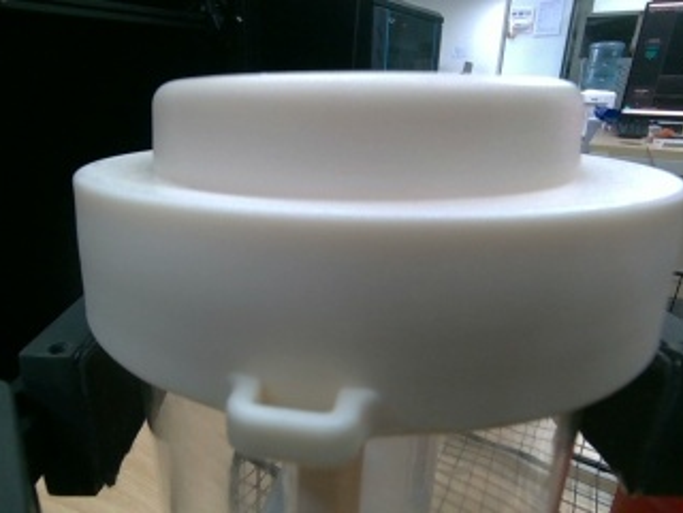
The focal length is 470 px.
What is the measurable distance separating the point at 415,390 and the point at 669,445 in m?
0.045

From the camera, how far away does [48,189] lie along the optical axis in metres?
1.001

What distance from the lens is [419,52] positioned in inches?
69.80

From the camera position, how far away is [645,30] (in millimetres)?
1561

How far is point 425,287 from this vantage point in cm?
4.5

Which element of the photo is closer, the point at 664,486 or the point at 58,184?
the point at 664,486

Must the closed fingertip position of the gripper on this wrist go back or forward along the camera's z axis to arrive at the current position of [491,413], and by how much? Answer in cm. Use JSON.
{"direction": "back", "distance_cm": 6.2}

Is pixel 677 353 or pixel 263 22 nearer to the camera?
pixel 677 353

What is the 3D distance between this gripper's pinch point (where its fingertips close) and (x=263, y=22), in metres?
1.490

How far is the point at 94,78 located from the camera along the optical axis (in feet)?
3.427

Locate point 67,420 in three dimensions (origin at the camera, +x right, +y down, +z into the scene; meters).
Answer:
(-0.040, 0.024, 0.065)

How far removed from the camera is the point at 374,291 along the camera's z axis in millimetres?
44

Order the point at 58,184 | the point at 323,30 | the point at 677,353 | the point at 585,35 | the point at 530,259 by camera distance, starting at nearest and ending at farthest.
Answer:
1. the point at 530,259
2. the point at 677,353
3. the point at 58,184
4. the point at 323,30
5. the point at 585,35

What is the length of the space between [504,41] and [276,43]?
118.00 inches

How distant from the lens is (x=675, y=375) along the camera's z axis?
0.065 m

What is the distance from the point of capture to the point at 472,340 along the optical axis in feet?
0.155

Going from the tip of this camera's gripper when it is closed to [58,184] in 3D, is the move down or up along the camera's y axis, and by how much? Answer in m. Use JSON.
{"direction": "up", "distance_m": 0.172}

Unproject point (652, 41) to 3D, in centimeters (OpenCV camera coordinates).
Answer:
(99.7, -69.2, 156.1)

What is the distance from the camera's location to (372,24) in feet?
4.632

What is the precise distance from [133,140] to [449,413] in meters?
1.287

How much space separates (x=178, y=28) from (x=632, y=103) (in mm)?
1478

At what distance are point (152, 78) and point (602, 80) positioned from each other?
149.92 inches

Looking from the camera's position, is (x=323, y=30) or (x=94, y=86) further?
(x=323, y=30)

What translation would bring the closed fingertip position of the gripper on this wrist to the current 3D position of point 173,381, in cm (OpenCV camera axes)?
(-2.0, 0.8, -6.0)

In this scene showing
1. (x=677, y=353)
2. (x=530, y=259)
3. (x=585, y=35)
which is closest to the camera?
(x=530, y=259)

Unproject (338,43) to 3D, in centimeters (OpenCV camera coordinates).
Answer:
(-1.2, -62.1, 135.5)

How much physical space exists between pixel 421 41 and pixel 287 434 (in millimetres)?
1918
